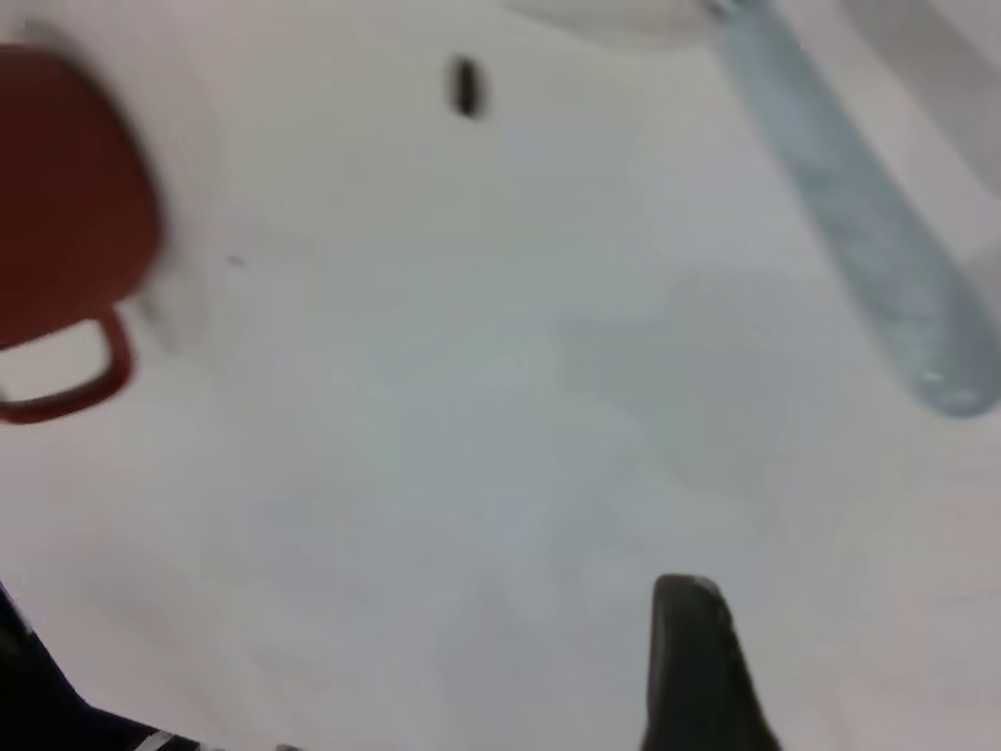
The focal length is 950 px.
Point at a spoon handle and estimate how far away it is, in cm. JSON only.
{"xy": [861, 204], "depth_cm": 17.0}
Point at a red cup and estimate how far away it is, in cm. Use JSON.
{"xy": [61, 204], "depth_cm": 29.3}
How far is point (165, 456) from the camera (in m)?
0.457
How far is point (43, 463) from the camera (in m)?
0.595
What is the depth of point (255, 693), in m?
0.545
